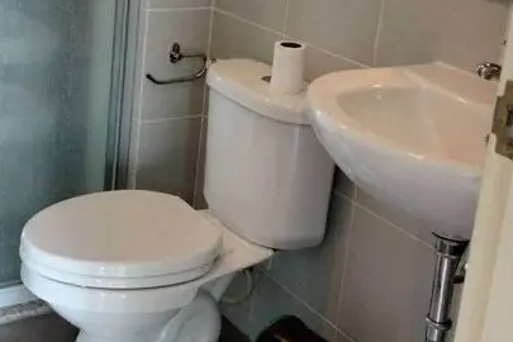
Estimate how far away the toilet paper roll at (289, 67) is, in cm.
204.1
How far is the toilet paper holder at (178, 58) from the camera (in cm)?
250.2
